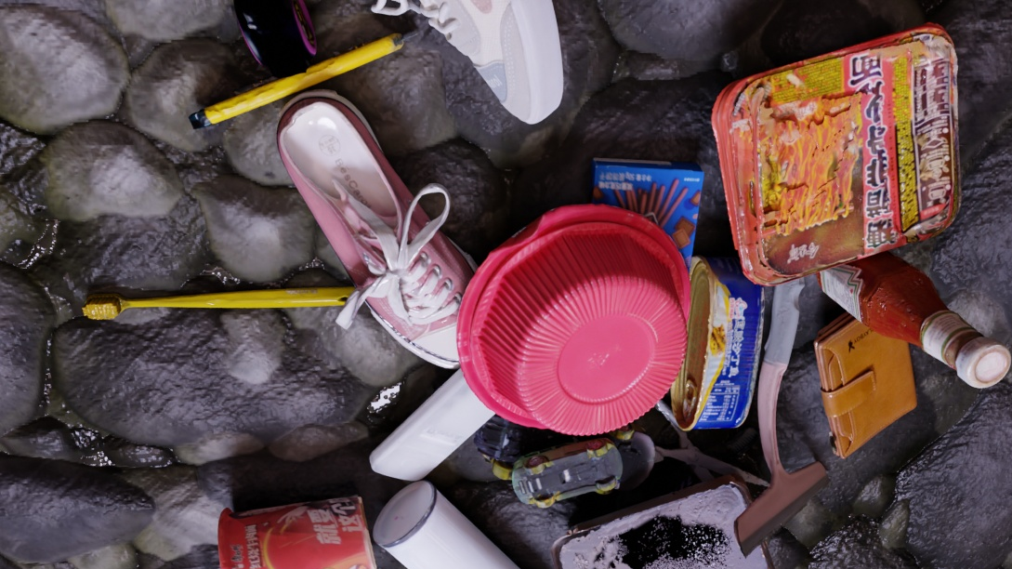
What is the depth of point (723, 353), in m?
0.681
